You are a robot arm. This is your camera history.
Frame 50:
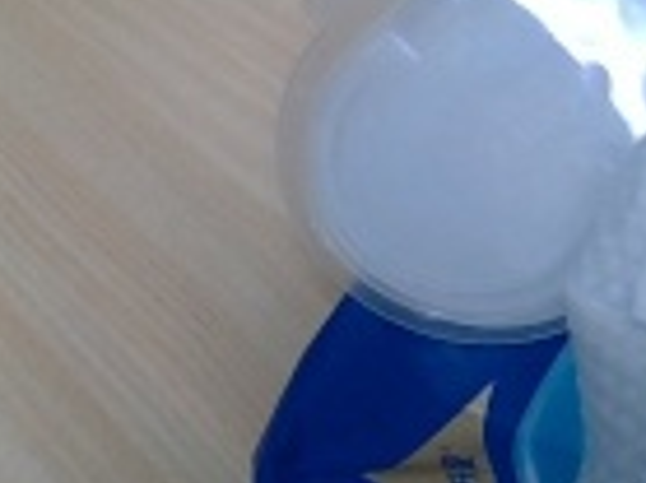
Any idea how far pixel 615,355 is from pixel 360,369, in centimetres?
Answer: 3.6
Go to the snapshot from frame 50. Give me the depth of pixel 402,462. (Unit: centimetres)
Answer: 14.4
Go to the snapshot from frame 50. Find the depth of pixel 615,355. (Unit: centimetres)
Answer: 14.5
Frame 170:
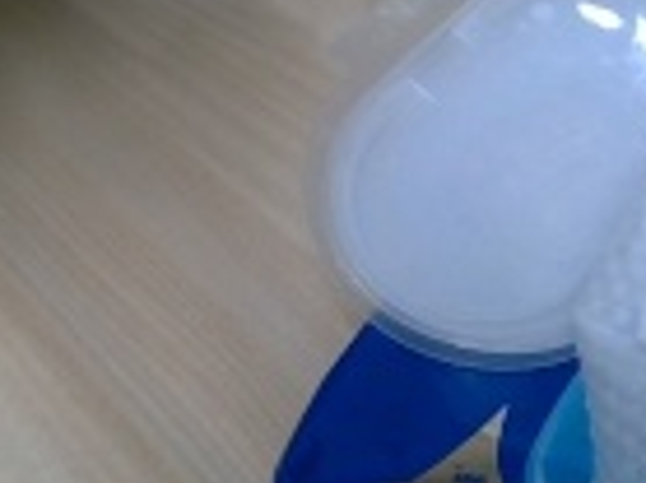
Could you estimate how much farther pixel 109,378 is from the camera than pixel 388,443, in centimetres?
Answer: 4.8
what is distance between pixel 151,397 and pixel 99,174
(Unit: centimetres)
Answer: 5.9
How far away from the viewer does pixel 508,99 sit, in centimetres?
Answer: 18.7
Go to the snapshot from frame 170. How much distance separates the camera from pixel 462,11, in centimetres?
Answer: 19.2
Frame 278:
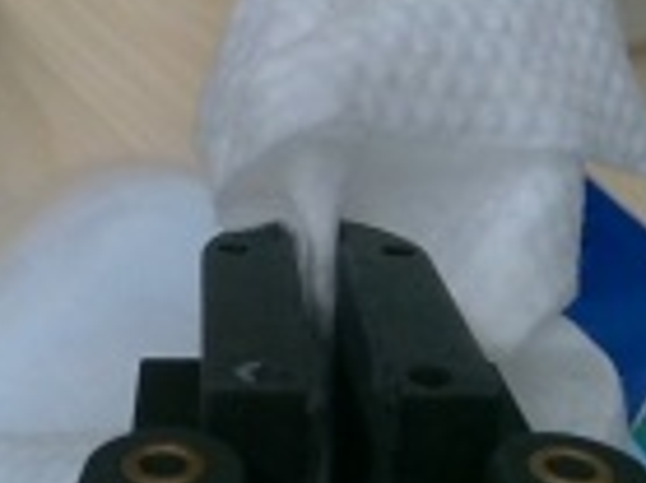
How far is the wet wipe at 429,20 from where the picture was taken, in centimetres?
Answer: 12.4
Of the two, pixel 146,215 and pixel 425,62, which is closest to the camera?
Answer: pixel 425,62
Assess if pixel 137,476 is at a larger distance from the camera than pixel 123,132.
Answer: no
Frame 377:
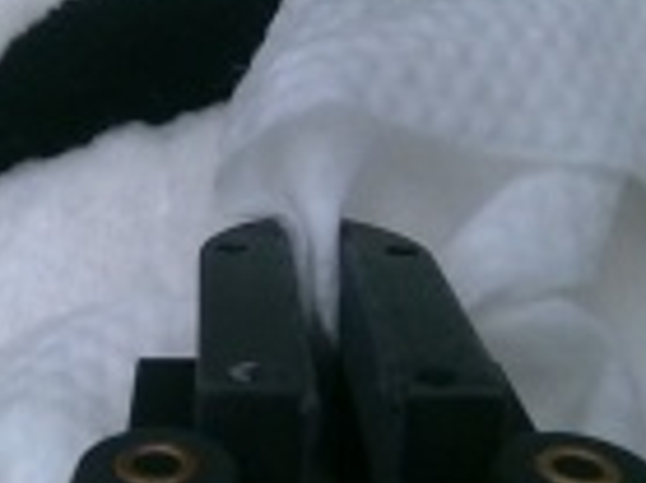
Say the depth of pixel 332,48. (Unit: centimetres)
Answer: 11.8
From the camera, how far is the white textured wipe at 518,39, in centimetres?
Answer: 13.0
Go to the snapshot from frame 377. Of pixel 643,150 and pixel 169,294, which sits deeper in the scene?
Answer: pixel 643,150
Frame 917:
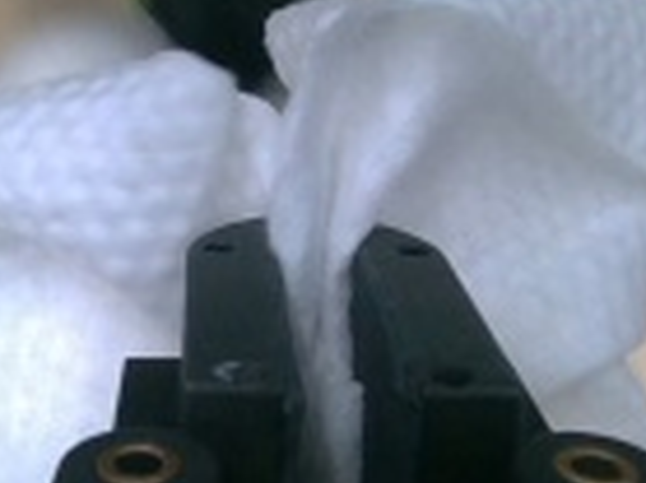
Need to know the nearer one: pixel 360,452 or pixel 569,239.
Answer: pixel 360,452
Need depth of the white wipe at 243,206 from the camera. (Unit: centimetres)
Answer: 11.2
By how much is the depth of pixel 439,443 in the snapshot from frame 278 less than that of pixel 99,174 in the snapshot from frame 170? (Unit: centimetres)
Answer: 15.6
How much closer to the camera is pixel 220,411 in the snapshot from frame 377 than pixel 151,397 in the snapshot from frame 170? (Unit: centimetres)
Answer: 12.6
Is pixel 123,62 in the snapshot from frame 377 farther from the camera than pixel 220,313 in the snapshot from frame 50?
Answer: no
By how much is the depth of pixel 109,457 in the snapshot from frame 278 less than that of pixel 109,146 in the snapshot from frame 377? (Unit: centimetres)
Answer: 5.7
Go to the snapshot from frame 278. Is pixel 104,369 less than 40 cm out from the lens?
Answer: yes
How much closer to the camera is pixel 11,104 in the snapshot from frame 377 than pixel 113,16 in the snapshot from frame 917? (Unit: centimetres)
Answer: 14.0
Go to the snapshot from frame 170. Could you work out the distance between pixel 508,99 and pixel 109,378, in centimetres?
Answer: 9.5
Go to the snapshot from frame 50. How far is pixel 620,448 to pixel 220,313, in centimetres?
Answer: 8.2
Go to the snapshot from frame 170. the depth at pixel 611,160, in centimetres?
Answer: 18.3
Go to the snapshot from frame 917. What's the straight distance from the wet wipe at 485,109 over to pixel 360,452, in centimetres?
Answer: 4.5
